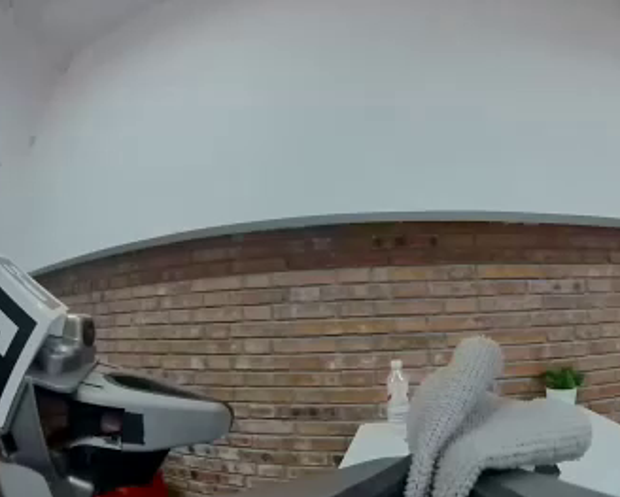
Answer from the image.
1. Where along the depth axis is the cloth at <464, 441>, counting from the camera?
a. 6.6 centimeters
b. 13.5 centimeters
a. 6.6 centimeters
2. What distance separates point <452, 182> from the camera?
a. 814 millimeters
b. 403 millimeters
a. 814 millimeters
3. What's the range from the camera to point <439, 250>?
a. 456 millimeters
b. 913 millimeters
b. 913 millimeters
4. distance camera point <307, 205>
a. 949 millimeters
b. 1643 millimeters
a. 949 millimeters
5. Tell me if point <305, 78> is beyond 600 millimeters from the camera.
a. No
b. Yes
b. Yes
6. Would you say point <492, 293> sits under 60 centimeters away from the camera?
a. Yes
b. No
b. No
